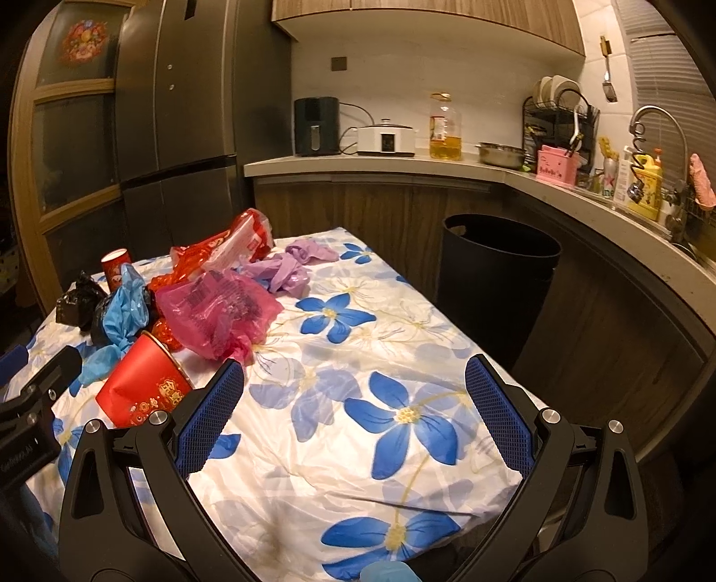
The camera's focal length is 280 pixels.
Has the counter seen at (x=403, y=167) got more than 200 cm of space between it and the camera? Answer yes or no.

no

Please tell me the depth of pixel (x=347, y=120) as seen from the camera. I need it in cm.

128.8 cm

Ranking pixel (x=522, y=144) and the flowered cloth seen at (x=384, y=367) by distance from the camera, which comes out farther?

pixel (x=522, y=144)

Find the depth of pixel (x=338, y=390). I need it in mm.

241 mm

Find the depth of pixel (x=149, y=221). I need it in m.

0.960 m

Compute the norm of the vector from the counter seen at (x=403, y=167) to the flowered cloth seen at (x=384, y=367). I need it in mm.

796 mm

